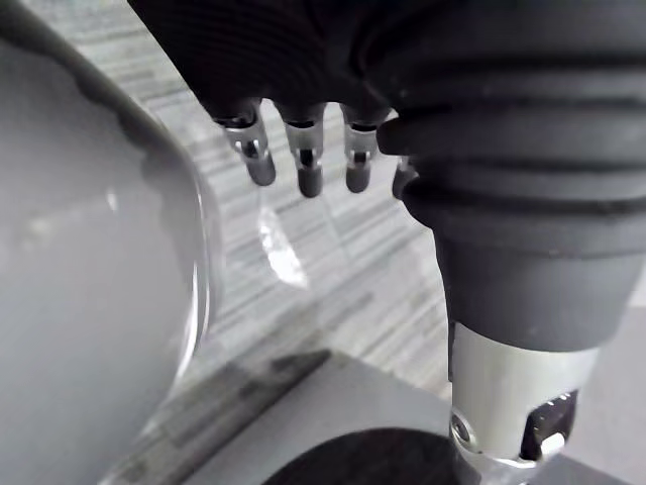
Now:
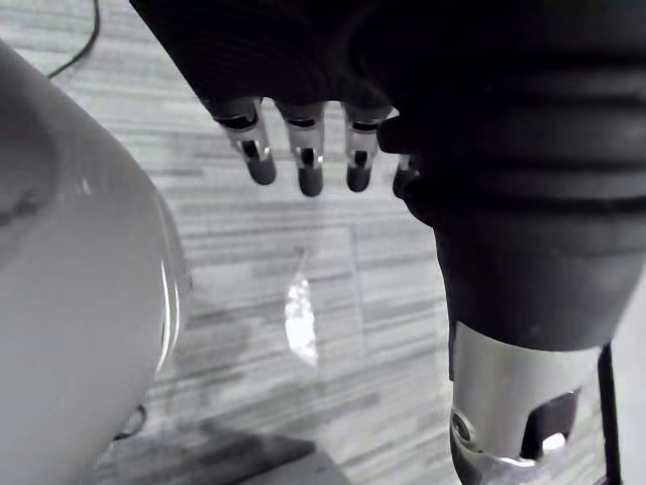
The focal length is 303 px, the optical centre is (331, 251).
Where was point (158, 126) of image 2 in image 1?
hidden
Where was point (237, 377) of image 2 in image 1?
[241, 320]
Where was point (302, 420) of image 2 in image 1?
[313, 334]
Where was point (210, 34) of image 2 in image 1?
on the gripper
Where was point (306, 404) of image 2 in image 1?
[311, 321]
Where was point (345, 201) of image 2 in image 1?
hidden
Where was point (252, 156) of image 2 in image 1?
on the gripper
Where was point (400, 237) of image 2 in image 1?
hidden
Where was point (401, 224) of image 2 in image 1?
hidden
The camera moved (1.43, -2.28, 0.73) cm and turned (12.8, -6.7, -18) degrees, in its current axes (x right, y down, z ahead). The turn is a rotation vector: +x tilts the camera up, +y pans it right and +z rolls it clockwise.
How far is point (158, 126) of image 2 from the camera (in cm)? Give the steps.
Same point in image 1: hidden, so can't triangulate
Depth by eye ~ 55.8 cm
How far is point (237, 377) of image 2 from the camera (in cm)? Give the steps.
Same point in image 1: (241, 320)
Lens distortion: small
With the camera's turn undone = (241, 320) rotated by (-12.8, 6.7, 18) degrees = (245, 364)
Shift in y = 364 - 377 = -13 px
Pixels from centre = 364 - 251 = 113 px
Depth = (focal length * move down - pixels from centre * move ahead) / shift = (303 * (-2.28) - 113 * 0.73) / (-13) = (-690.84 - 82.49) / (-13) = -773.33 / (-13) = 59.5 cm
